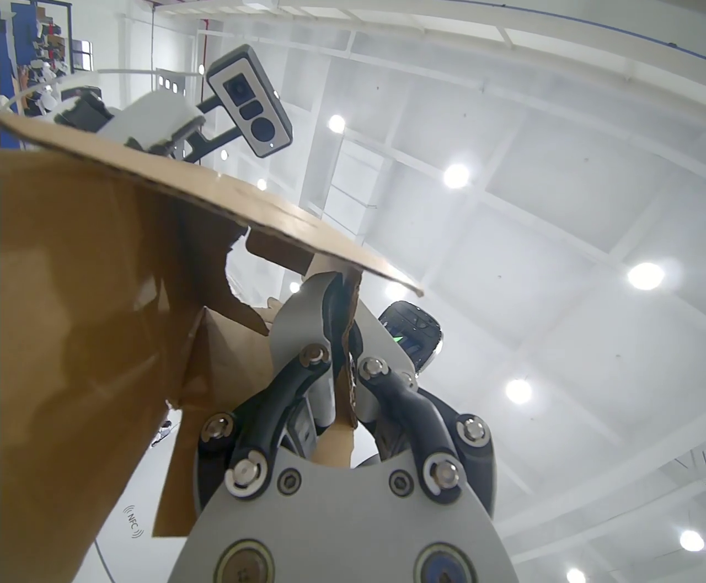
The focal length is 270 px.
Relative to the camera, point (160,456) sits at a depth of 0.4 m.
Compared with point (608,73), point (600,144) is farther from the lens by 1.2 m.
In camera coordinates, point (522,345) has a depth of 6.9 m.
Seen from the camera, point (556,80) lies at a depth of 5.0 m.
